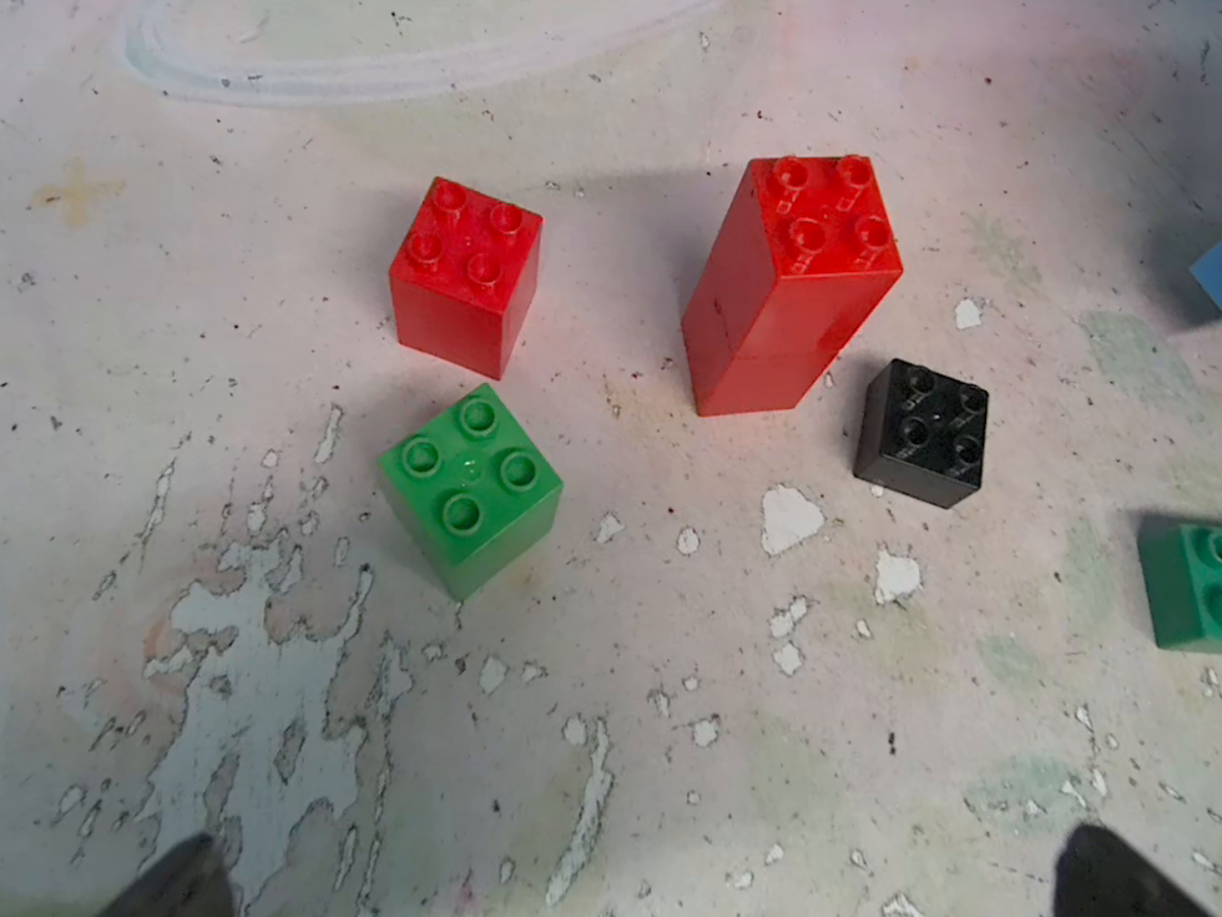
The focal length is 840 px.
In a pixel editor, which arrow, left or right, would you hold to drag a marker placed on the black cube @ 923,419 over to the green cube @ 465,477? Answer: left
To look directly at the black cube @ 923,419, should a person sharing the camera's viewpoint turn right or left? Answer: right
